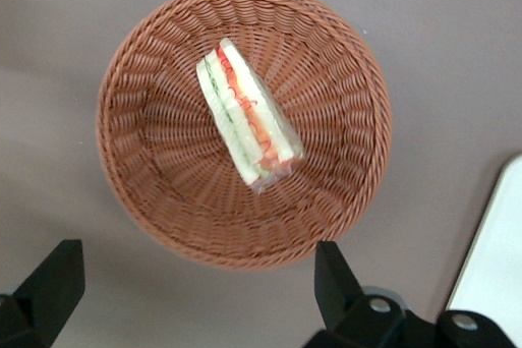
Prompt: Would the gripper still be short of the basket near (171, 171) after advancing 14 in in the direction it points?
Response: Nope

Prompt: Which way is the basket near (171, 171) from the fingertips, left or right, and how far? Use inches. A rough figure will do.
Response: 2 in left

